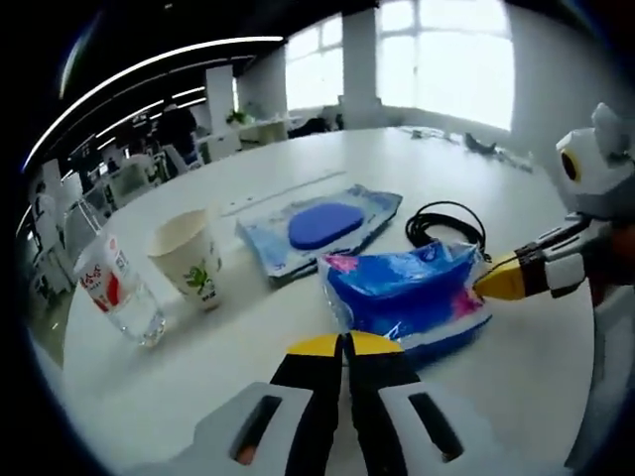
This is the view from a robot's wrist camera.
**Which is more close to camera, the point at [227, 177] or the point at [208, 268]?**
the point at [208, 268]

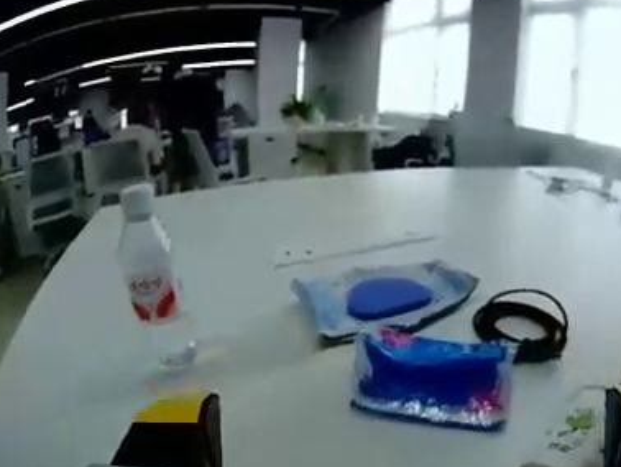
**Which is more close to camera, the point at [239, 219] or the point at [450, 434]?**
the point at [450, 434]

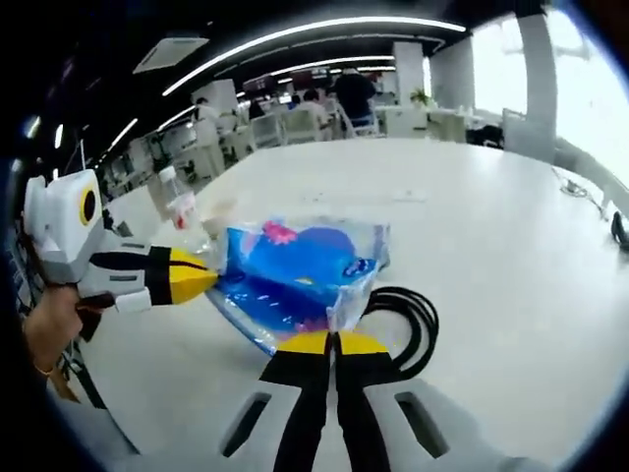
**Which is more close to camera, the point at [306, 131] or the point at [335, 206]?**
the point at [335, 206]

